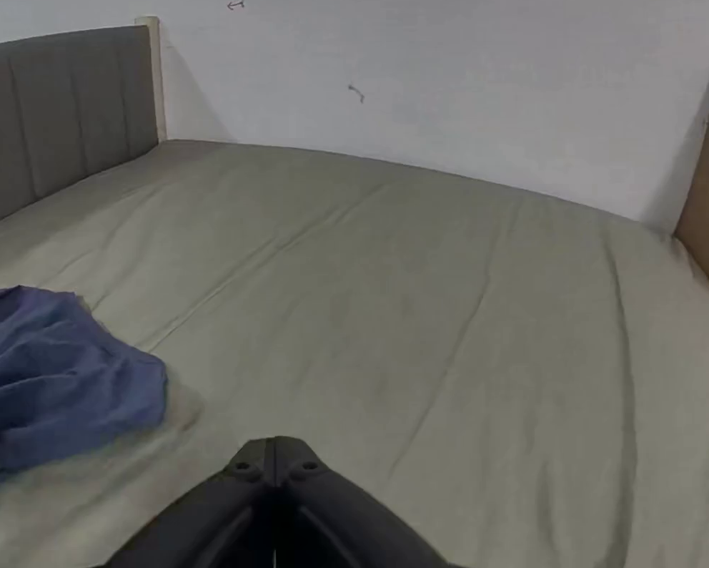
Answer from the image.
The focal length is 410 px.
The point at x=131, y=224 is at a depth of 59.1 centimeters.
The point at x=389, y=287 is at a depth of 52.1 centimeters.
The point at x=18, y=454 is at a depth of 23.5 centimeters.
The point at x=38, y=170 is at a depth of 65.1 centimeters.
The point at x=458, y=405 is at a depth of 37.1 centimeters.
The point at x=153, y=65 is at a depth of 93.2 centimeters.
